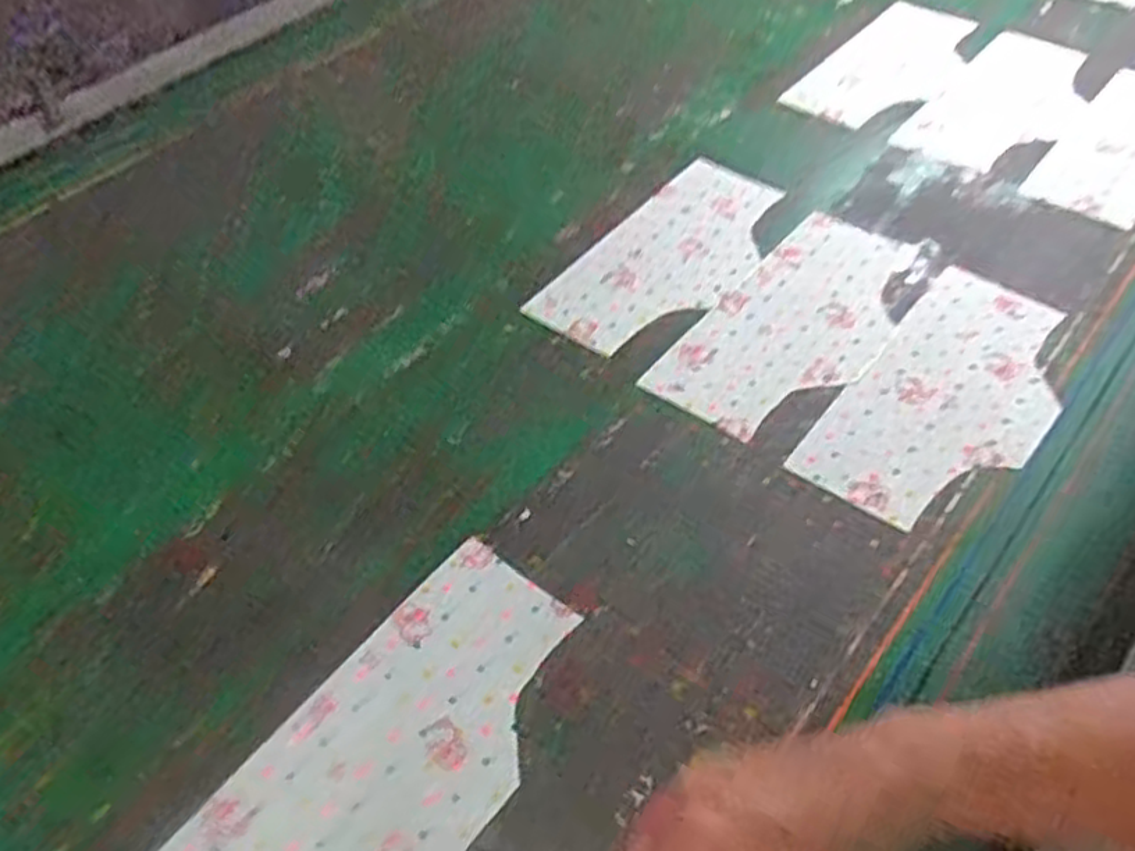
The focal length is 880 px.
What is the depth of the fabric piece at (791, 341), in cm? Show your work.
Endpoints: (701, 419), (890, 240)
Physical size ≈ 24.4 cm
Apparent size = √((890 - 701)² + (419 - 240)²) = 260 px
Distance from the camera = focal length × physical size / apparent size = 880 × 24.4 / 260 = 82.6 cm
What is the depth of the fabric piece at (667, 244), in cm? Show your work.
Endpoints: (572, 341), (760, 182)
Physical size ≈ 24.9 cm
Apparent size = √((760 - 572)² + (341 - 182)²) = 246 px
Distance from the camera = focal length × physical size / apparent size = 880 × 24.9 / 246 = 89.1 cm
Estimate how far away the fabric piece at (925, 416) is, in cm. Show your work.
Endpoints: (1039, 303), (863, 511)
Physical size ≈ 23.6 cm
Apparent size = √((1039 - 863)² + (511 - 303)²) = 272 px
Distance from the camera = focal length × physical size / apparent size = 880 × 23.6 / 272 = 76.4 cm
